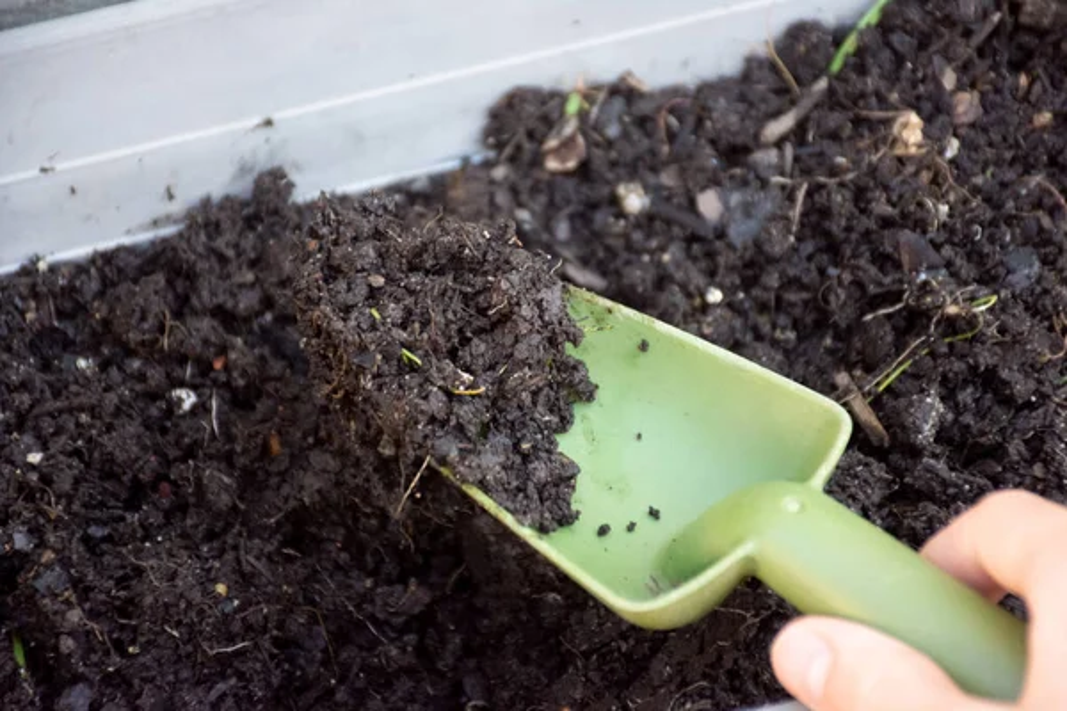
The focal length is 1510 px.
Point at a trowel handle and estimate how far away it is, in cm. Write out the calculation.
Location: (872, 582)
Edges: (719, 503), (1025, 671)
Size in the image = sqrt((1025 - 719)^2 + (671 - 503)^2) = 349 px
Actual size ≈ 8.3 cm
Distance = focal length * actual size / size in the image = 1510 * 8.3 / 349 = 35.9 cm
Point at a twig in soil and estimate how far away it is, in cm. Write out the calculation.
Location: (861, 409)
Edges: (836, 374), (884, 445)
Size in the image = sqrt((884 - 836)^2 + (445 - 374)^2) = 86 px
Actual size ≈ 2.6 cm
Distance = focal length * actual size / size in the image = 1510 * 2.6 / 86 = 45.7 cm
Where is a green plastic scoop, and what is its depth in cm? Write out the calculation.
Location: (740, 502)
Edges: (580, 406), (1023, 672)
Size in the image = sqrt((1023 - 580)^2 + (672 - 406)^2) = 517 px
Actual size ≈ 14.0 cm
Distance = focal length * actual size / size in the image = 1510 * 14.0 / 517 = 40.9 cm
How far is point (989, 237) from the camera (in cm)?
47.2
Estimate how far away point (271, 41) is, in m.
0.460
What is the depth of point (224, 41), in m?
0.456
